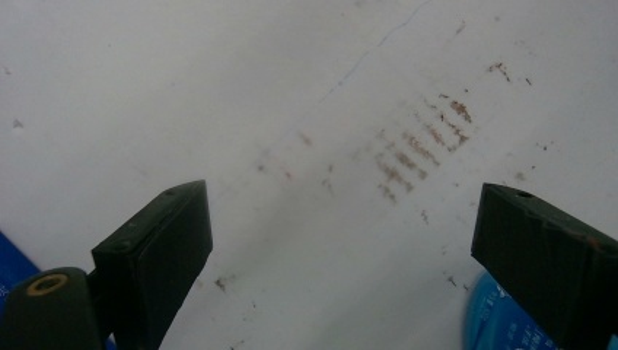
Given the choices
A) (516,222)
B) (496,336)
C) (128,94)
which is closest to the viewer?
(516,222)

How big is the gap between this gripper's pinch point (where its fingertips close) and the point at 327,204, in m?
0.081

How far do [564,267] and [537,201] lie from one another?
0.020 meters

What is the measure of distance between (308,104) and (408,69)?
6.4 cm

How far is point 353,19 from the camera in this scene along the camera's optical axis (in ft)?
0.614

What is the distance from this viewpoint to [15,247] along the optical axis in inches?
7.64

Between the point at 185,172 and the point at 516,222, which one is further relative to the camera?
the point at 185,172

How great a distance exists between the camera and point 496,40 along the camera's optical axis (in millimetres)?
188

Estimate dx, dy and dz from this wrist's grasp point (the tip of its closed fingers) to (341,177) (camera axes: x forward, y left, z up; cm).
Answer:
(7.9, -1.0, 0.6)

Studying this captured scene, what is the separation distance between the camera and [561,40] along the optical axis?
0.188 meters

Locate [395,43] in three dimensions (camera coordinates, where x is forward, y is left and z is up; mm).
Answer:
(188, -51, 79)

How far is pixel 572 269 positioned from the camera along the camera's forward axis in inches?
2.51

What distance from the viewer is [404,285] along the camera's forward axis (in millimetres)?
197

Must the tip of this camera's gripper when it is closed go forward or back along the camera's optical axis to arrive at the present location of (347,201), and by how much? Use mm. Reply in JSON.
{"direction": "forward", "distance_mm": 80}

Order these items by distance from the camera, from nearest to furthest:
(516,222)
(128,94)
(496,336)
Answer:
(516,222)
(496,336)
(128,94)

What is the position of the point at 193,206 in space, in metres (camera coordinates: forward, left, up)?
(0.089, 0.033, -0.009)

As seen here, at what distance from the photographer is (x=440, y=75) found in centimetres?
18.9

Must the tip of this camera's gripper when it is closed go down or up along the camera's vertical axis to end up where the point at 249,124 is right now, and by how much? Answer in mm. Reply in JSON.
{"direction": "up", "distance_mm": 38}

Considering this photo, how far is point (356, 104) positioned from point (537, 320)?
0.142 metres

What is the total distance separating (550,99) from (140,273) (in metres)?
0.230

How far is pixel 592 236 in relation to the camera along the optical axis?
0.207 ft

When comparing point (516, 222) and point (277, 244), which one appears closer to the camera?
point (516, 222)

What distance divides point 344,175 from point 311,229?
0.039 metres

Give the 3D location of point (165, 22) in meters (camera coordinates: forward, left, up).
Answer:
(0.187, 0.086, 0.091)

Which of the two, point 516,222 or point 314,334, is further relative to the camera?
point 314,334

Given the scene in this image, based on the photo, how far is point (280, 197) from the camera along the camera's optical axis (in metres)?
0.193

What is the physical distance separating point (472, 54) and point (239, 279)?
0.646 feet
